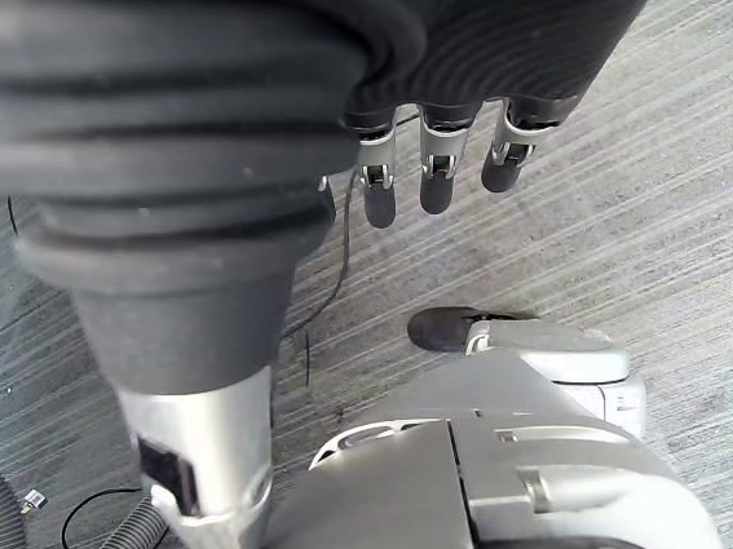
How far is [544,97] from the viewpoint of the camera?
0.10 m

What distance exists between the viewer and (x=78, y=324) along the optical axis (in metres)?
0.83

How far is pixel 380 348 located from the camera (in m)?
0.66

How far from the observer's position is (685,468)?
0.55 meters

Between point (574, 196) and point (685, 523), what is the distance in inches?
23.98

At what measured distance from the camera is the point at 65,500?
77.3 cm

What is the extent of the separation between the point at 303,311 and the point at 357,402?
18.6 centimetres

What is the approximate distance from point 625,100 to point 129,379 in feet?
2.46

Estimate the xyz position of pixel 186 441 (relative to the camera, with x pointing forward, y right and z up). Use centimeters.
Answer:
(6.8, -3.2, -3.0)

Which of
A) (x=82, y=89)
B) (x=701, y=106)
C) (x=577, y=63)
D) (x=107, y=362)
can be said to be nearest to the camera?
(x=82, y=89)

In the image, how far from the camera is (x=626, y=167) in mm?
605

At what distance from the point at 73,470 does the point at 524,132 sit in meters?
1.03

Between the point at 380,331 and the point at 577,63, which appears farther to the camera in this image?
the point at 380,331

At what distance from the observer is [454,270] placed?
647 mm

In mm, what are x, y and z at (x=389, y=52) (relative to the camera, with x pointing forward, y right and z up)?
(63, 4, 35)

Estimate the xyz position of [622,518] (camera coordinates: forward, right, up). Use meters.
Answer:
(0.083, 0.053, -0.051)

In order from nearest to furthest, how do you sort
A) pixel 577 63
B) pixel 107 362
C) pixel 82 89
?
pixel 82 89 < pixel 107 362 < pixel 577 63

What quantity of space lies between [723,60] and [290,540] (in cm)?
81.1

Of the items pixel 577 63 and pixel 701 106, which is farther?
pixel 701 106

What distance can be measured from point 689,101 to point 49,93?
0.78 meters

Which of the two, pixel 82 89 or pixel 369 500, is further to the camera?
pixel 369 500

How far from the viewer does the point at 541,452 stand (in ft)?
0.34

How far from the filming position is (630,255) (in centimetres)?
59.0
